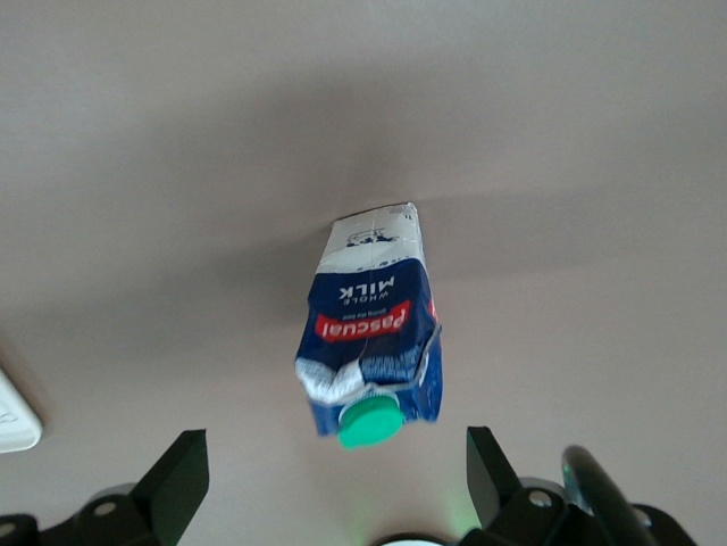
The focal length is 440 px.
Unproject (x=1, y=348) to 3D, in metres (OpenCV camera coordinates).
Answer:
(-0.395, 0.080, 0.472)

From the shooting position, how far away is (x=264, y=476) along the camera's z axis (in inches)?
21.98

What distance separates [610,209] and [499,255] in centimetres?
9.9

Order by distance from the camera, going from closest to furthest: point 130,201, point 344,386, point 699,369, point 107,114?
point 344,386, point 107,114, point 130,201, point 699,369

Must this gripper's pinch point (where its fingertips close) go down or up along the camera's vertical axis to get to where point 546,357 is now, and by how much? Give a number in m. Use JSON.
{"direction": "down", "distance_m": 0.026}

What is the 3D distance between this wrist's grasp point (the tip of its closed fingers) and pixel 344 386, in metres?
0.049

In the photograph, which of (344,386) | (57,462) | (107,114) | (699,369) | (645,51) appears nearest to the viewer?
(344,386)

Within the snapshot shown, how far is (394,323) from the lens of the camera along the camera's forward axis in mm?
233

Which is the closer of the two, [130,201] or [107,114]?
[107,114]

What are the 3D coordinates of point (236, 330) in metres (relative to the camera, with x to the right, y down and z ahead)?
(-0.132, 0.057, 0.450)

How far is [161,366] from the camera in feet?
1.564

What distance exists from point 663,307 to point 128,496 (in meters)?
0.463

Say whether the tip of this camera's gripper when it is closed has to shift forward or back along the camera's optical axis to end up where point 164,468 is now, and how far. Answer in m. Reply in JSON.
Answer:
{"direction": "back", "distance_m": 0.042}

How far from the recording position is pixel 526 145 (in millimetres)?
351

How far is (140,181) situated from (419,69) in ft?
0.823

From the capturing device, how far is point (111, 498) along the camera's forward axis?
10.5cm

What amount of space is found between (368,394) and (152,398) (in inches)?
15.05

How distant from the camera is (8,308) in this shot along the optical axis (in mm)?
447

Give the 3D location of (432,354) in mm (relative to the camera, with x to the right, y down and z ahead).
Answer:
(35, 42, 235)

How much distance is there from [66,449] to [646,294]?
0.686 m

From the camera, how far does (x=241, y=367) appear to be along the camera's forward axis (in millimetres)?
473

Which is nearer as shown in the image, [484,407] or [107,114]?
[107,114]

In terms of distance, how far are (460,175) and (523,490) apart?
29.2 centimetres

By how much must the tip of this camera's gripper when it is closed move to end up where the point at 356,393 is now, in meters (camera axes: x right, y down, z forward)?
(0.006, -0.002, 0.052)

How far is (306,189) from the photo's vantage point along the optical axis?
376 mm

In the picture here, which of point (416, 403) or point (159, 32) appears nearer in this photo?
point (416, 403)

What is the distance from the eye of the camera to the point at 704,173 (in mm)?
356
